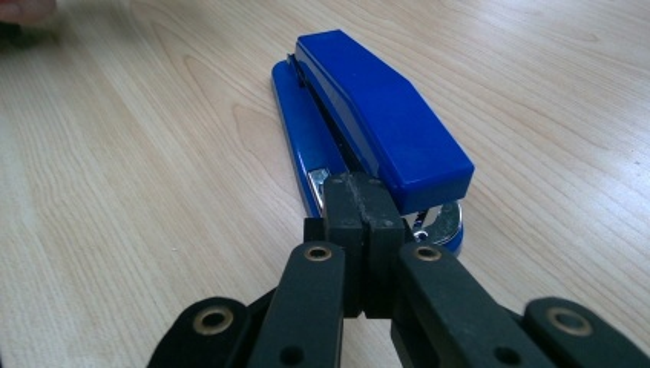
Prompt: Between pixel column 575, row 146 and pixel column 454, row 218, how far is it (cm)?
Response: 10.2 centimeters

Prompt: Between pixel column 147, row 353 and pixel column 330, row 269, how far is it (cm)?
Response: 8.9 centimeters

Prompt: Between pixel column 163, row 316 and pixel column 101, row 183, how far is it (cm)?
Response: 7.5 centimeters

Prompt: By what amount is pixel column 101, row 183 deeper than pixel column 147, row 353 (cm)?
Response: 4.1 centimeters

Prompt: If you measured from the camera, how much farther would pixel column 575, row 146 be than pixel column 454, row 218 (cm)?
Response: 5.0 centimeters

